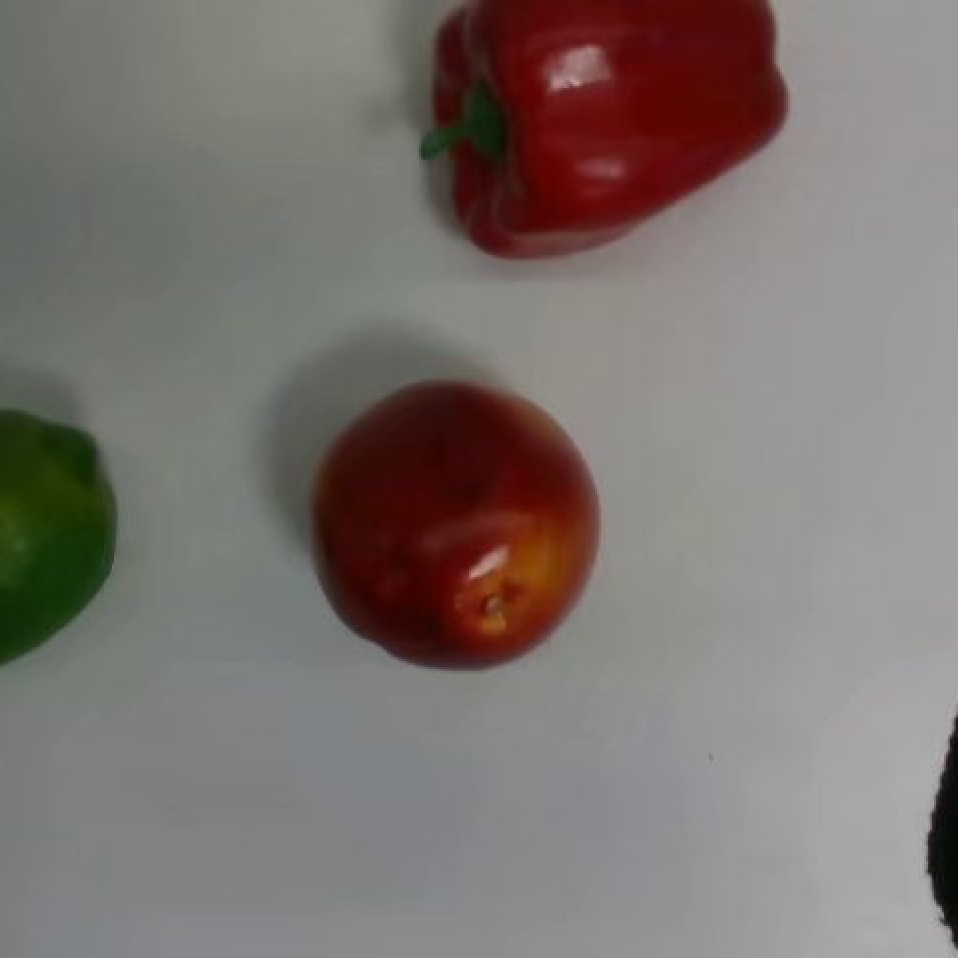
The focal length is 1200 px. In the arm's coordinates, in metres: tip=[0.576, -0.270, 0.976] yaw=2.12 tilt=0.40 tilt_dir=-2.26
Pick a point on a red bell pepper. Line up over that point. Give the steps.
Red bell pepper: pixel (585, 110)
Going straight down, the gripper lands at: (529, 599)
Gap right in the picture ≈ 0.013 m
Gap up in the picture ≈ 0.115 m
Picture right, in the arm's axes = (cos(yaw), sin(yaw)) = (cos(2.12), sin(2.12)) = (-0.522, 0.853)
Picture up, in the arm's axes = (-sin(yaw), cos(yaw)) = (-0.853, -0.522)
Move = gap right × picture right + gap up × picture up = 0.013 × (-0.522, 0.853) + 0.115 × (-0.853, -0.522) = (-0.105, -0.049) m
Goal = tip + move = (0.576, -0.270) + (-0.105, -0.049) = (0.471, -0.319) m
Length of the move = √((-0.105)² + (-0.049)²) = 0.116 m
Lined up before the move (within 0.02 m)? 0.116 ≥ 0.02, so no
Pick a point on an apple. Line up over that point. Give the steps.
Apple: pixel (456, 497)
Going straight down, the gripper lands at: (529, 599)
Gap right in the picture ≈ -0.018 m
Gap up in the picture ≈ 0.025 m
Picture right, in the arm's axes = (cos(yaw), sin(yaw)) = (cos(2.12), sin(2.12)) = (-0.522, 0.853)
Picture up, in the arm's axes = (-sin(yaw), cos(yaw)) = (-0.853, -0.522)
Move = gap right × picture right + gap up × picture up = -0.018 × (-0.522, 0.853) + 0.025 × (-0.853, -0.522) = (-0.012, -0.028) m
Goal = tip + move = (0.576, -0.270) + (-0.012, -0.028) = (0.564, -0.298) m
Length of the move = √((-0.012)² + (-0.028)²) = 0.030 m
Lined up before the move (within 0.02 m)? 0.030 ≥ 0.02, so no
